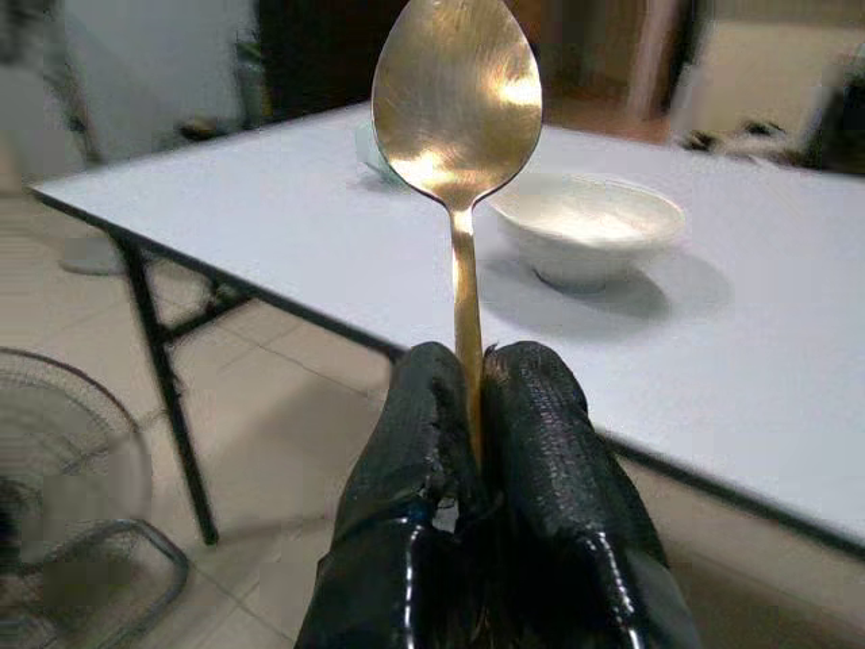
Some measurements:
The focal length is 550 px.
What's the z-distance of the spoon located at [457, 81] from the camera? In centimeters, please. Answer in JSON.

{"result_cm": 12.6}

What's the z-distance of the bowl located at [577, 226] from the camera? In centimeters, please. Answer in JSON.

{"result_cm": 45.1}

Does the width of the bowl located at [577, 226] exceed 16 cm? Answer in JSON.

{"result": false}

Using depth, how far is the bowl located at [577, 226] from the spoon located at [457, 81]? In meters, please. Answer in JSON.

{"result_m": 0.345}

